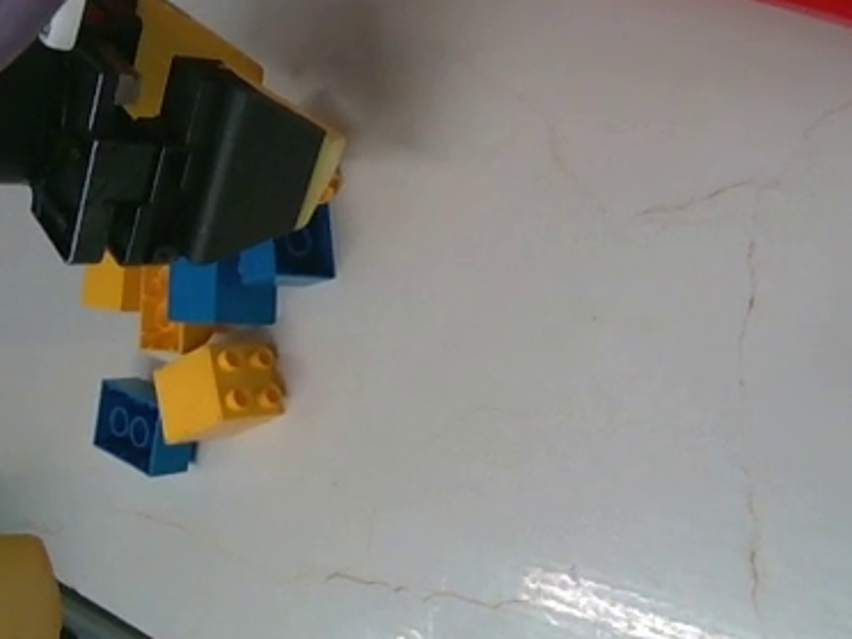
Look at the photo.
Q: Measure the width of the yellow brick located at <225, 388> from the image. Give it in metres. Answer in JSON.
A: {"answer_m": 0.050}
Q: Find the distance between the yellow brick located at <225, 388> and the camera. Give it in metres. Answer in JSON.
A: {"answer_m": 0.353}
